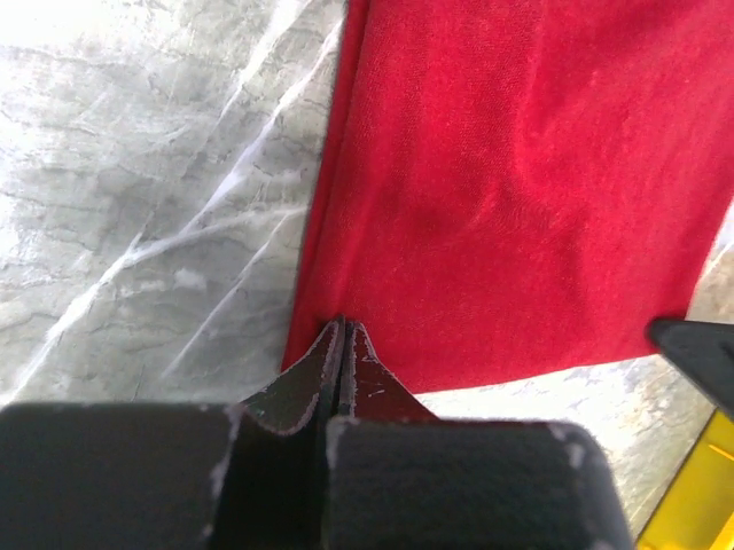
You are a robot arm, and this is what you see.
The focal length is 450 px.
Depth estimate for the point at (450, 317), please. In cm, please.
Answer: 17.5 centimetres
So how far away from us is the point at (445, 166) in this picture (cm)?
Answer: 14.8 centimetres
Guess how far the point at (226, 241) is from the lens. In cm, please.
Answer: 12.5 centimetres
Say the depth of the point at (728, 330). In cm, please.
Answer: 24.1 centimetres
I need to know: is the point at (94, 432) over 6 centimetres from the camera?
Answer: no
